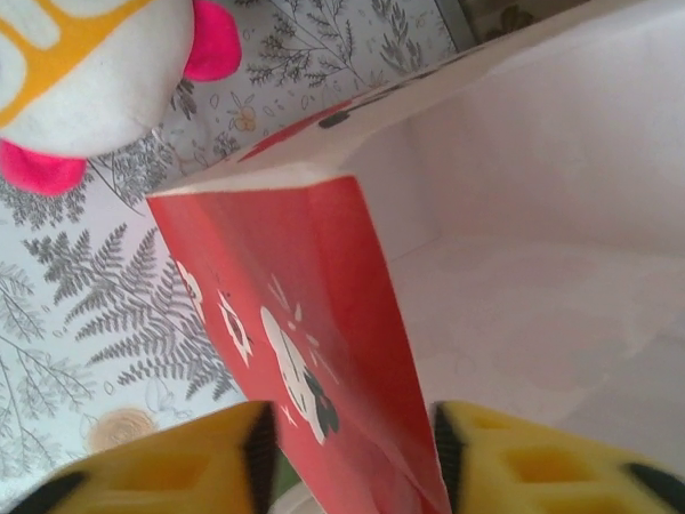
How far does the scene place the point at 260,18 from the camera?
298mm

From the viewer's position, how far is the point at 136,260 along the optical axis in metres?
0.283

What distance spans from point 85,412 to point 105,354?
3.9cm

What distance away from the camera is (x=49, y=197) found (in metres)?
0.258

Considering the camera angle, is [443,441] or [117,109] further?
[117,109]

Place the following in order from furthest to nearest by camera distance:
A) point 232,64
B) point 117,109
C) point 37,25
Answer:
point 232,64 > point 117,109 > point 37,25

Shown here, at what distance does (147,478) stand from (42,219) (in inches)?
9.60

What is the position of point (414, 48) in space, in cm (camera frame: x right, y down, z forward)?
(5.8, -16.6, 35.3)

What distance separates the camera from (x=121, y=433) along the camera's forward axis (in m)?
0.292

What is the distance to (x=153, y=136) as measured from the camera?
0.278 m

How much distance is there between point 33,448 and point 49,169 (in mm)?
171

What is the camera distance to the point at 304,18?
311 millimetres

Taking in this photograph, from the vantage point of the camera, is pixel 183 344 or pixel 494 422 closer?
pixel 494 422

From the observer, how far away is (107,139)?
21.3 centimetres

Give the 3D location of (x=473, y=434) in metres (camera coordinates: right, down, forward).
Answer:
(0.022, 0.030, 0.073)

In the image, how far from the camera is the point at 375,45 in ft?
1.107

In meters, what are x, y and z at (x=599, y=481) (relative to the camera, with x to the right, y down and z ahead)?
(0.035, 0.031, 0.060)

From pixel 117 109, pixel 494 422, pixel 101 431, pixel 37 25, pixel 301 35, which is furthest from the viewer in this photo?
pixel 301 35

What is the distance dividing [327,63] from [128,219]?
17.6cm

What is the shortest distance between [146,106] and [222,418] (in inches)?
6.92

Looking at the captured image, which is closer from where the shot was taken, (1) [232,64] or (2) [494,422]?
(2) [494,422]

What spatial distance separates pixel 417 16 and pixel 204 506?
0.376 meters

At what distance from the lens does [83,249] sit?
26.9 centimetres
